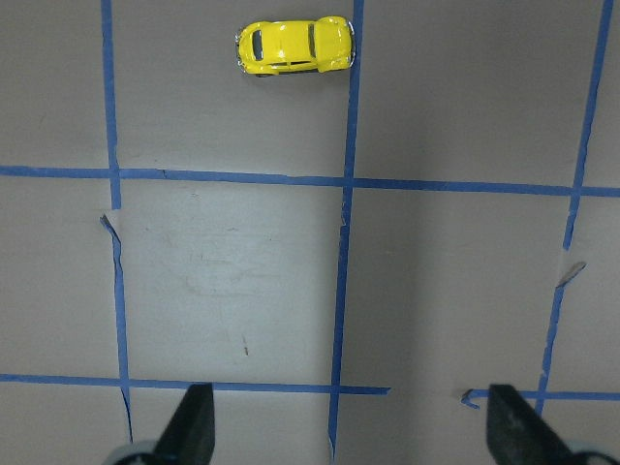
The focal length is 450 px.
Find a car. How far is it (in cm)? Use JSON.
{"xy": [281, 47], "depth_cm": 41.2}
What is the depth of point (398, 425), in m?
0.53
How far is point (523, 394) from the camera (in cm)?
52.5
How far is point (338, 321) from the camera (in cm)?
50.1
